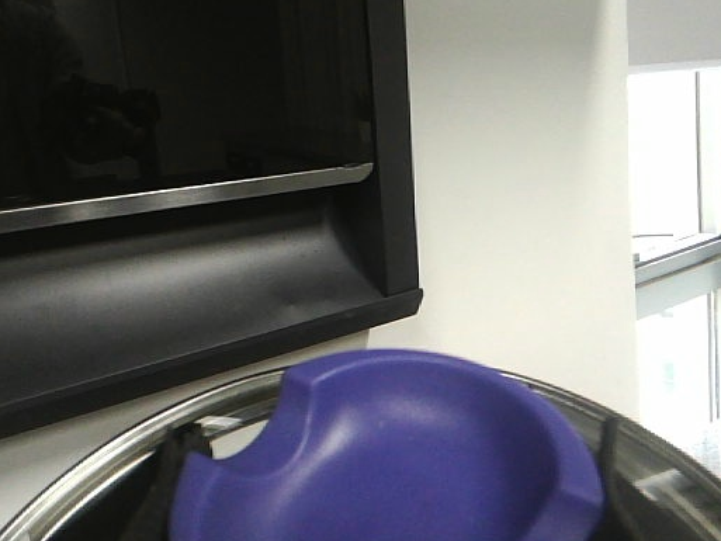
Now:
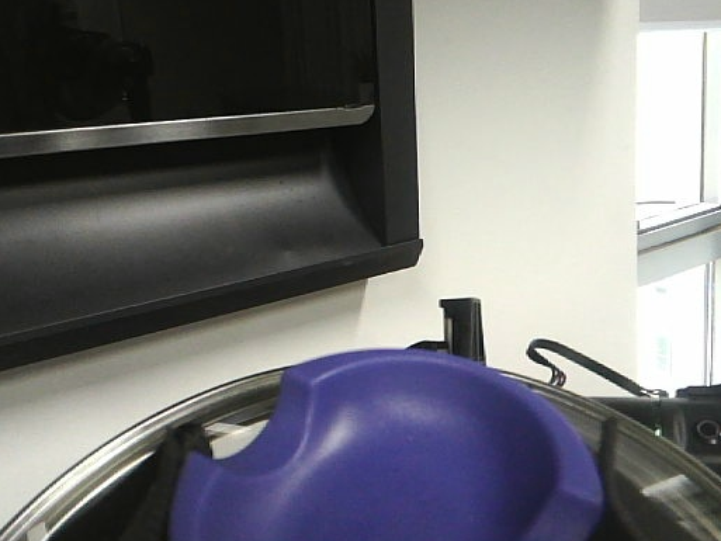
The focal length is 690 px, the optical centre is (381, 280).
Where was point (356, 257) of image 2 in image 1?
[358, 309]
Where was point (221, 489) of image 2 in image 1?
on the gripper
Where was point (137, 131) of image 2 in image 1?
[146, 199]
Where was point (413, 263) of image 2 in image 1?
[414, 312]
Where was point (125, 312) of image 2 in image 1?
[136, 373]
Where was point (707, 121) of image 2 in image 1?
[702, 153]
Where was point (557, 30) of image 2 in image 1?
[548, 81]
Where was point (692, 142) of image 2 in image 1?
[688, 174]
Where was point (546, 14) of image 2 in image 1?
[537, 67]
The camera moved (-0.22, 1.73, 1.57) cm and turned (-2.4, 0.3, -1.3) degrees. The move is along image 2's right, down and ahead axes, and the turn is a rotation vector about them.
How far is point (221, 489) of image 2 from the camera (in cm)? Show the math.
Same point in image 1: it moves with the camera, so can't triangulate
Estimated depth ≈ 8.9 cm
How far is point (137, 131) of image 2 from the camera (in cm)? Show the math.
Same point in image 1: (146, 199)
Lens distortion: small
Corrected for the turn = (146, 199) rotated by (2.4, -0.3, 1.3) degrees = (143, 164)
Parallax in y = 164 - 131 = 33 px
Pixels from centre = 164 - 280 = -116 px
Depth = (focal length × move down - pixels from centre × move ahead) / parallax = (690 × 1.73 - (-116) × 1.57) / 33 = (1193.7 - (-182.12)) / 33 = 1375.82 / 33 = 41.7 cm
